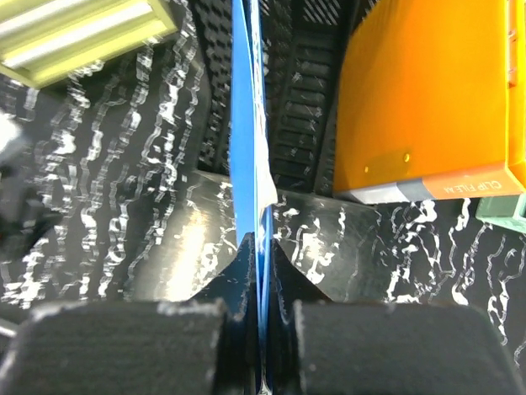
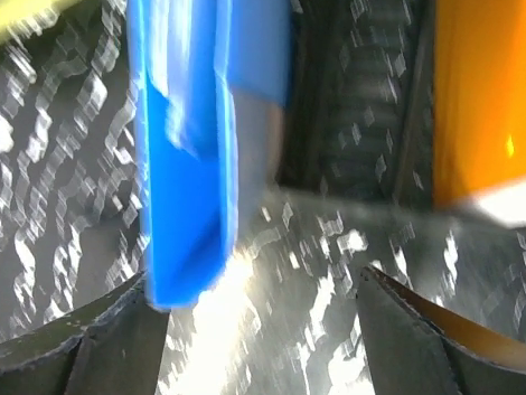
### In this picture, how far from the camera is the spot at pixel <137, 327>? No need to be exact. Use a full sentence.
The spot at pixel <137, 327> has a depth from the camera of 4 in.

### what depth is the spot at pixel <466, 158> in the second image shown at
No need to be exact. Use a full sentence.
From where the picture was taken, the spot at pixel <466, 158> in the second image shown is about 12 in away.

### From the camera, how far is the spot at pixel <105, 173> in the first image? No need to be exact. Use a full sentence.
The distance from the camera to the spot at pixel <105, 173> in the first image is 22 in.

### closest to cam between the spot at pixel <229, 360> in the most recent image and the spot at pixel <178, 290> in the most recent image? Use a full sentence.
Depth-wise, of the spot at pixel <229, 360> in the most recent image and the spot at pixel <178, 290> in the most recent image, the nearer is the spot at pixel <178, 290> in the most recent image.

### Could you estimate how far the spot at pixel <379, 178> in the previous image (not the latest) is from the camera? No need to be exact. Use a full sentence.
From where the picture was taken, the spot at pixel <379, 178> in the previous image (not the latest) is about 14 in away.

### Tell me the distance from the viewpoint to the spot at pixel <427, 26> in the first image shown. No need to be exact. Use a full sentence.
The camera sees the spot at pixel <427, 26> in the first image shown at a depth of 11 in.

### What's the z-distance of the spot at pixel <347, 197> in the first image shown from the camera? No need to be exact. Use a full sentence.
In camera coordinates, the spot at pixel <347, 197> in the first image shown has a depth of 18 in.

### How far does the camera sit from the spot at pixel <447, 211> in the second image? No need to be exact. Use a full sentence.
From the lens, the spot at pixel <447, 211> in the second image is about 14 in away.

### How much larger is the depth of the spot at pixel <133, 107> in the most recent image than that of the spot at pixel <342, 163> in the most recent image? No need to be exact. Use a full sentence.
With the spot at pixel <342, 163> in the most recent image set to zero depth, the spot at pixel <133, 107> in the most recent image sits at 3 in.

